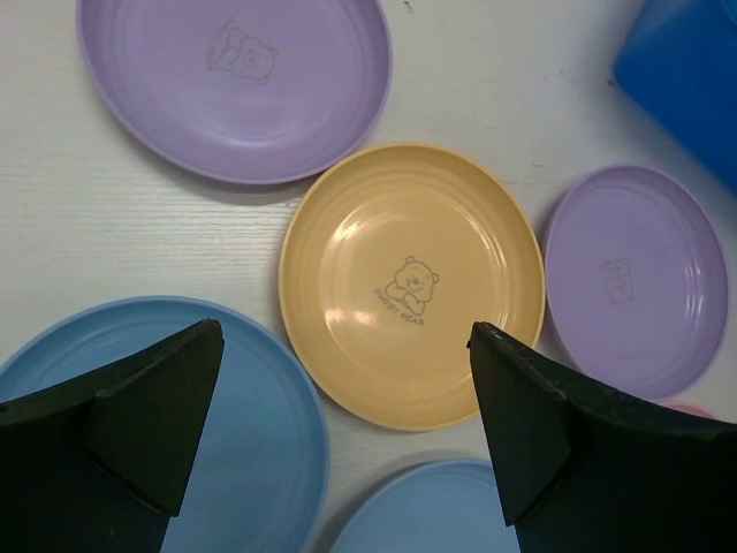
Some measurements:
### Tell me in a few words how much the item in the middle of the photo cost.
Can't tell from the photo

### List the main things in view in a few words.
Purple, yellow and blue plates, a blue object, black gripper fingers

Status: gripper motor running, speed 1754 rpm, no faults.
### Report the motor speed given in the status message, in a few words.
1754 rpm

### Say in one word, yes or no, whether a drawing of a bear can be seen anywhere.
Yes

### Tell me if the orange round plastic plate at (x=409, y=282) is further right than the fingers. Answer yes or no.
yes

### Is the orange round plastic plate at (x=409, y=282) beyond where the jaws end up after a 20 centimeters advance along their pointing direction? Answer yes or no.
no

